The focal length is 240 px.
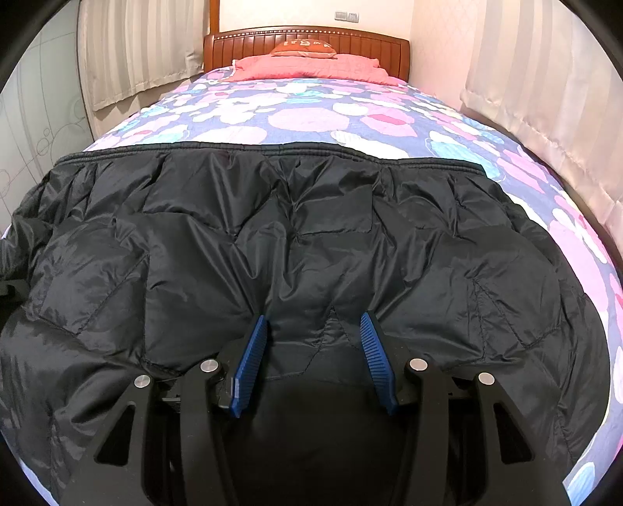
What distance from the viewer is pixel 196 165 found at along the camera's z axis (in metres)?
0.153

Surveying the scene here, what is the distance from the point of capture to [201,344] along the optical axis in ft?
0.323

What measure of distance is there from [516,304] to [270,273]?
6.07 inches

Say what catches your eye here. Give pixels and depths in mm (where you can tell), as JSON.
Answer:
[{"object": "large black quilted jacket", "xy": [311, 241], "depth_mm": 135}, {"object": "bed", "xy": [311, 116], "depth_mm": 408}, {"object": "red pillow", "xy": [307, 65], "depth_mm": 934}, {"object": "wooden headboard", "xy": [363, 48]}]

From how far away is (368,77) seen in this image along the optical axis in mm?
942

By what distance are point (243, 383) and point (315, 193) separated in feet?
0.417

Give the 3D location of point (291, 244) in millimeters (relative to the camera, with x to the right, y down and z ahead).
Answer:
(-13, -9, 133)

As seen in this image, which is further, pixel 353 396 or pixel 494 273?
pixel 494 273

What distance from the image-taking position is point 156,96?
4.120ft

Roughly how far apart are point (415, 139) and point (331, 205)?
0.325 meters

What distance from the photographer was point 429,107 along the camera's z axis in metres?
0.670

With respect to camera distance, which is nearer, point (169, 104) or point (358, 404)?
point (358, 404)

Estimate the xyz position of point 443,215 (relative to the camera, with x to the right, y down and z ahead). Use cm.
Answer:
(9.7, -3.5, 15.9)

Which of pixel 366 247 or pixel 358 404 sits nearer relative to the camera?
pixel 358 404

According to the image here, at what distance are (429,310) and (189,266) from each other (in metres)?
0.129

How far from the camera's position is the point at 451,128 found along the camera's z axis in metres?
0.476

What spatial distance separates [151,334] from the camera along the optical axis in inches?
3.66

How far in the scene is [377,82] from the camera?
944mm
